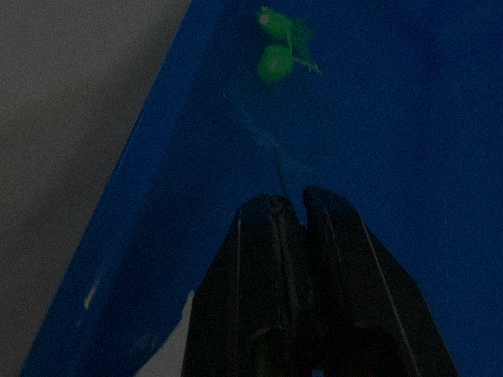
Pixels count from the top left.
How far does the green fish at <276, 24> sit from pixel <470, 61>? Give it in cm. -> 14.4
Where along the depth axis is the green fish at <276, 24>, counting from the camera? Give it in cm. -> 20.1
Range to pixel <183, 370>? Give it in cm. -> 5.5
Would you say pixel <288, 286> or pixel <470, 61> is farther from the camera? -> pixel <470, 61>
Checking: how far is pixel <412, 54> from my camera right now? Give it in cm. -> 26.8
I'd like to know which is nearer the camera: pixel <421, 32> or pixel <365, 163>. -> pixel <365, 163>
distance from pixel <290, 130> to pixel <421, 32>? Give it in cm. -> 15.2
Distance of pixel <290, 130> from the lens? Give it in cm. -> 20.3
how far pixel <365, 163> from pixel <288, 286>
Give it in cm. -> 17.2
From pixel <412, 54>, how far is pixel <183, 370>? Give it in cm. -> 27.6
